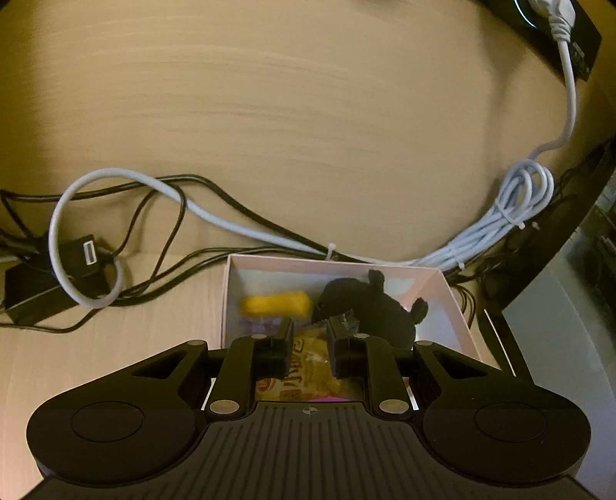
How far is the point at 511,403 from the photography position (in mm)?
50

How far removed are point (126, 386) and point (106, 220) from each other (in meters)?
0.210

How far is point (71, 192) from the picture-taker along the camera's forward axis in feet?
0.450

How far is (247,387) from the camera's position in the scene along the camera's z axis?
0.070 metres

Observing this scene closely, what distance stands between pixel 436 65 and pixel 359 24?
0.070 m

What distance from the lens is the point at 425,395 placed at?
0.240 ft

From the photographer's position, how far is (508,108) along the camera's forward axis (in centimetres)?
20.1

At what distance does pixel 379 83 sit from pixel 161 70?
0.152m

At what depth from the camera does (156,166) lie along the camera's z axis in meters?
0.191

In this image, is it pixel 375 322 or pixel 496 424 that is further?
pixel 375 322

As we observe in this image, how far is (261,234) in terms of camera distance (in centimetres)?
24.2

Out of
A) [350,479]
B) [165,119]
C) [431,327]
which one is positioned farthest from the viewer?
[431,327]

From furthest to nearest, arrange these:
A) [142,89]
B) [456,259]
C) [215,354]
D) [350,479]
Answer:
[456,259] > [142,89] > [215,354] > [350,479]

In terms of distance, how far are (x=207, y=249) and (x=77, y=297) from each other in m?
0.137

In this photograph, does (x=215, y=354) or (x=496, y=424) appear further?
(x=215, y=354)

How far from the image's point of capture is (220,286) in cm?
25.7

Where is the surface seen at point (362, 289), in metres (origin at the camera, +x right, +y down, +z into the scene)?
(0.038, 0.026, 0.209)

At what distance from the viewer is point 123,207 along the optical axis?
0.208m

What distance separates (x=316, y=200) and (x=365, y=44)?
0.452ft

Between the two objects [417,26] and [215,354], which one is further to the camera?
[417,26]

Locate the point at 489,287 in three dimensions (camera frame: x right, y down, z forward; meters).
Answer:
(0.227, 0.042, 0.316)

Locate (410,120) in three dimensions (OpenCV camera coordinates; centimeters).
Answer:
(8.1, -10.8, 20.5)

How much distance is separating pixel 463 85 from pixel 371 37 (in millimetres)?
91
